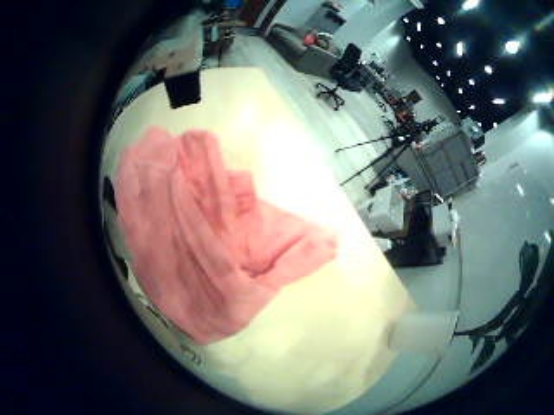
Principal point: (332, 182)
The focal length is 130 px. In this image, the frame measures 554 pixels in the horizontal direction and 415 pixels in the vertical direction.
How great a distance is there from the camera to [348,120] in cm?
241.2

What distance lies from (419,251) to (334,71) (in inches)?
109.99

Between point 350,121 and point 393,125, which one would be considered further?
point 393,125

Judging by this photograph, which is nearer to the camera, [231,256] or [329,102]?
[231,256]

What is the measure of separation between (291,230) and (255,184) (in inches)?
4.36

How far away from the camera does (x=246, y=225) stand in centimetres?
16.3

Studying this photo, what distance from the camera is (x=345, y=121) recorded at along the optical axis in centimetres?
228.1

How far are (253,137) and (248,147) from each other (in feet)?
0.104

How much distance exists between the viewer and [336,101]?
2239 millimetres

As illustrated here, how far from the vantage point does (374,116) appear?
12.200 feet

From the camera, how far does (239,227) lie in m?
0.153

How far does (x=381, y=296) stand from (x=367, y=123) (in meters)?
3.344

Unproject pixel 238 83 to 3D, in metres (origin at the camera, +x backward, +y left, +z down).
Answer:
(-0.270, 0.286, -0.299)

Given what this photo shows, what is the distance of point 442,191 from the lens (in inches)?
59.64

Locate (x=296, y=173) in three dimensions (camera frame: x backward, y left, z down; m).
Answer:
(-0.290, 0.082, -0.021)

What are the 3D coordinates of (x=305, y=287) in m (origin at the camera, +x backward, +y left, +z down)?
(-0.198, 0.051, 0.197)

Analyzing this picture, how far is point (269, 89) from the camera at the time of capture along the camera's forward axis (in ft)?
1.117

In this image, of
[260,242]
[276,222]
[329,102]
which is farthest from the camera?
[329,102]

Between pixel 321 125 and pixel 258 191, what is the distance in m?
1.750

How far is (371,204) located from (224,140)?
4.397 feet

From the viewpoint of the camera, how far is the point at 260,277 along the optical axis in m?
0.138

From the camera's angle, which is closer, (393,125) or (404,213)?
(404,213)

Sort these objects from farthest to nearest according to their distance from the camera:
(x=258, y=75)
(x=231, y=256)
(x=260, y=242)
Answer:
1. (x=258, y=75)
2. (x=260, y=242)
3. (x=231, y=256)
